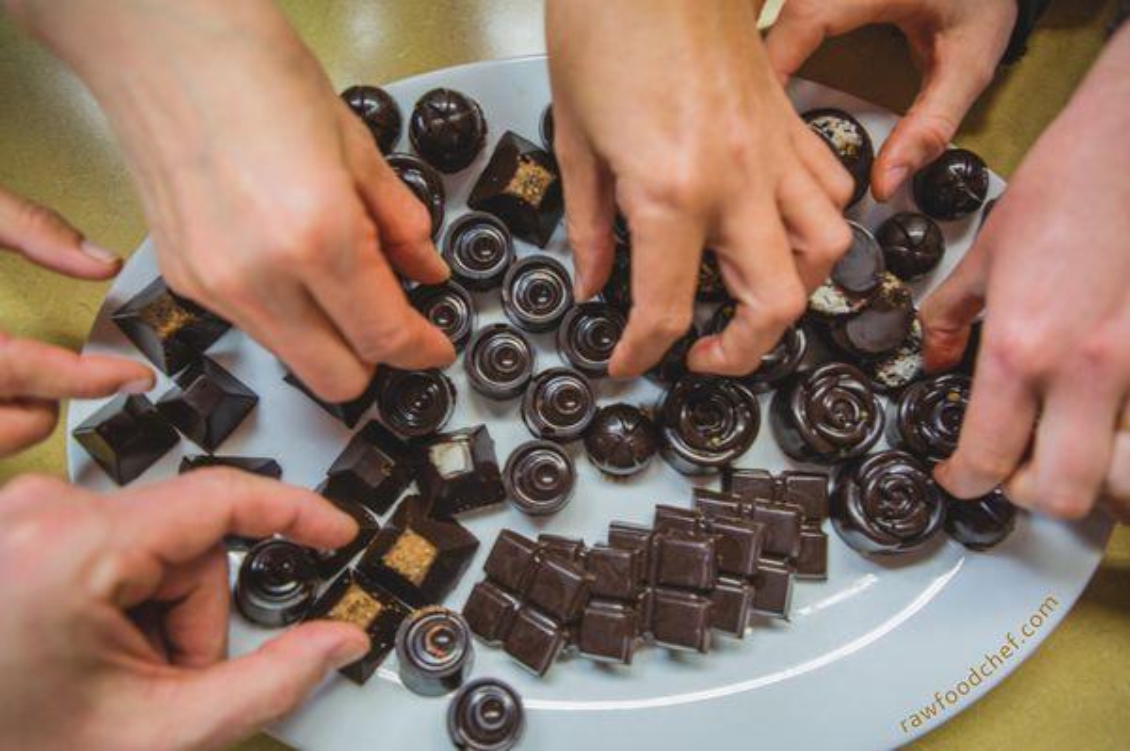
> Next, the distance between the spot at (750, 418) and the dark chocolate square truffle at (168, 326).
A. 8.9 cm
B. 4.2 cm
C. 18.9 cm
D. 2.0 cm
C
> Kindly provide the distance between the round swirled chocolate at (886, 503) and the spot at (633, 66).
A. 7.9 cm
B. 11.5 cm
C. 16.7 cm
C
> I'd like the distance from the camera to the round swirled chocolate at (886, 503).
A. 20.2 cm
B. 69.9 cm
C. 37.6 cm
C
